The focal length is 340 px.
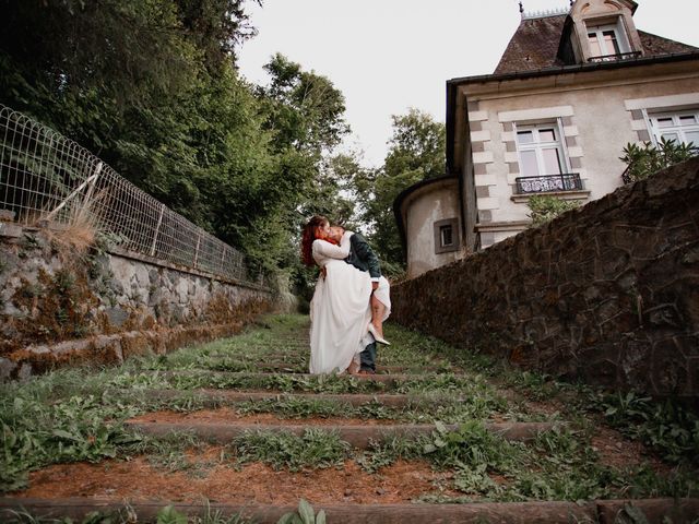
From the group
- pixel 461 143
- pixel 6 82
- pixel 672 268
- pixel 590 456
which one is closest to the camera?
pixel 590 456

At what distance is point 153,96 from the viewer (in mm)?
6246

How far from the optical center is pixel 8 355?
108 inches

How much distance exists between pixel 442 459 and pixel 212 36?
7906 millimetres

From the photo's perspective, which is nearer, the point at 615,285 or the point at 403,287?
the point at 615,285

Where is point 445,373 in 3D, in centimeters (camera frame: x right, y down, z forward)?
(95, 111, 337)

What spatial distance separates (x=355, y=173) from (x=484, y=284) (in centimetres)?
2213

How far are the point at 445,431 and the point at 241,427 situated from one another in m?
1.22

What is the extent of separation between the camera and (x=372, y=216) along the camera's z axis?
83.5ft

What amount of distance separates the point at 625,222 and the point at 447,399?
6.03 feet

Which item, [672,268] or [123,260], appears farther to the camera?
[123,260]

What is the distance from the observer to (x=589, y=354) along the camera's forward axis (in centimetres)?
271

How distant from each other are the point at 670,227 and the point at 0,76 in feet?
22.7

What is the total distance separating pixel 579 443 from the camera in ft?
6.35

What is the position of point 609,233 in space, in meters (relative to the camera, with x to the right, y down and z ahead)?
(2.00, -0.22, 2.61)

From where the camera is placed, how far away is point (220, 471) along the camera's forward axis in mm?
1707

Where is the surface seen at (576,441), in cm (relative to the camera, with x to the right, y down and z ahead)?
(129, 102, 193)

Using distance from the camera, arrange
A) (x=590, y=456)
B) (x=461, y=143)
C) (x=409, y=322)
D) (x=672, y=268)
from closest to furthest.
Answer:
1. (x=590, y=456)
2. (x=672, y=268)
3. (x=409, y=322)
4. (x=461, y=143)

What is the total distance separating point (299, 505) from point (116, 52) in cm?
561

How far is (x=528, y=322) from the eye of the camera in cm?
357

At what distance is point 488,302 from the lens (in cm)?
447

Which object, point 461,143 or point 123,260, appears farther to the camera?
point 461,143

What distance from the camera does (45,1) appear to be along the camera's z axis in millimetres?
3262
